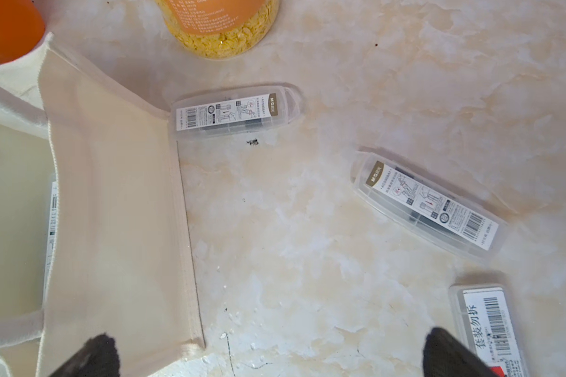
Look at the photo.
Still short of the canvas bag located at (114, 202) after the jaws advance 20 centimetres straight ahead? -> no
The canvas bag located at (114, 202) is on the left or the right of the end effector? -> left
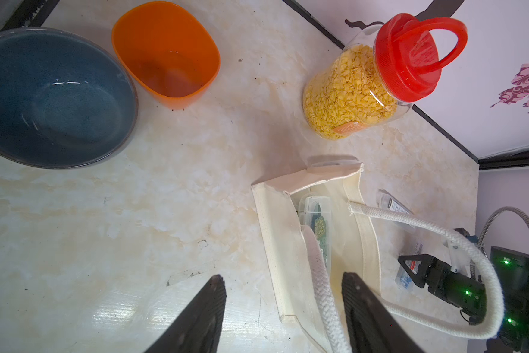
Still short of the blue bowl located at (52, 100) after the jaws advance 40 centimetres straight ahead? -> no
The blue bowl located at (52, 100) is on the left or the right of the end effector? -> left
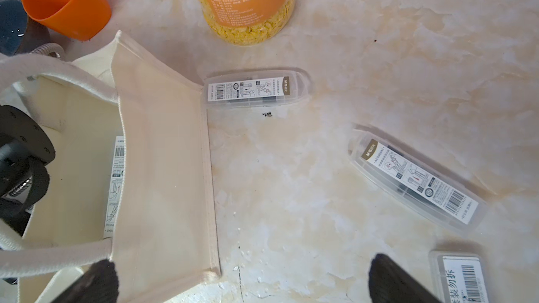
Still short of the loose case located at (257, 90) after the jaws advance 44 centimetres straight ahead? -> no
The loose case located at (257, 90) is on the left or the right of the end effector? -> right
